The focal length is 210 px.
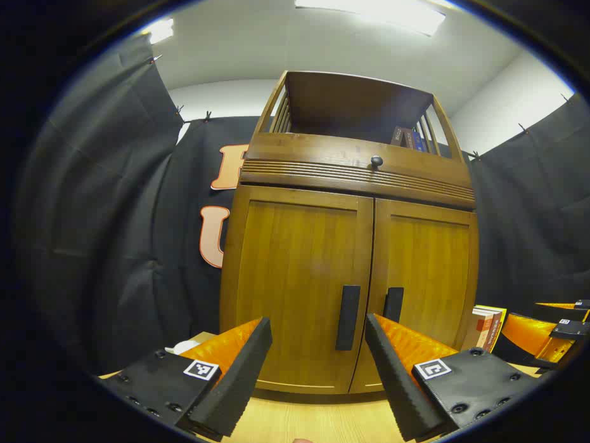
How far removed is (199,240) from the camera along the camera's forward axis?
931 millimetres

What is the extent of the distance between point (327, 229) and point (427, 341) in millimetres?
308

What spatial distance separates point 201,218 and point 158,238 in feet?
0.861

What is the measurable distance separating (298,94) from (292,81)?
0.080 metres

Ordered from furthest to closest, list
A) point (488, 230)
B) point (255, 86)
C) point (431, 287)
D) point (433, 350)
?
point (255, 86) → point (488, 230) → point (431, 287) → point (433, 350)

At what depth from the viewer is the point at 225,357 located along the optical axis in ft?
0.257

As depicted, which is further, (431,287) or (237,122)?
(237,122)

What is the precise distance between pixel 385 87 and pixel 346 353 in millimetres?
951

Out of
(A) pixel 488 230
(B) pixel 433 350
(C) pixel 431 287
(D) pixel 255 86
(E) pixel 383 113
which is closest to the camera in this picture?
(B) pixel 433 350

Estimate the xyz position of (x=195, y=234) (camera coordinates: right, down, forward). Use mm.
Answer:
(-511, 72, 948)

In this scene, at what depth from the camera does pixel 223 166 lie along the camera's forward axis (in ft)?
3.237

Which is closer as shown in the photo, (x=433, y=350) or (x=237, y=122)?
(x=433, y=350)

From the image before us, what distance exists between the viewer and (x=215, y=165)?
1003 millimetres

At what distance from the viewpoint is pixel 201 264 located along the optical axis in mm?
926

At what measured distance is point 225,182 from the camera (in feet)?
3.145

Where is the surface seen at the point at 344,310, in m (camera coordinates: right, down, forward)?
(0.080, 0.169, 0.304)

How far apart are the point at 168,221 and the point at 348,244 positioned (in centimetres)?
94.0

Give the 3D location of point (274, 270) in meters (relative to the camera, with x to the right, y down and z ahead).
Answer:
(-0.039, 0.102, 0.367)

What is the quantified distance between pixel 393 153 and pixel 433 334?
0.491 meters

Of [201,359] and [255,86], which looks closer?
[201,359]

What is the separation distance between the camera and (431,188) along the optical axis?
37.8 cm

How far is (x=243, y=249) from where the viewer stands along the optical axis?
37.7 cm

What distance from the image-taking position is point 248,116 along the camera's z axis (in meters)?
1.112
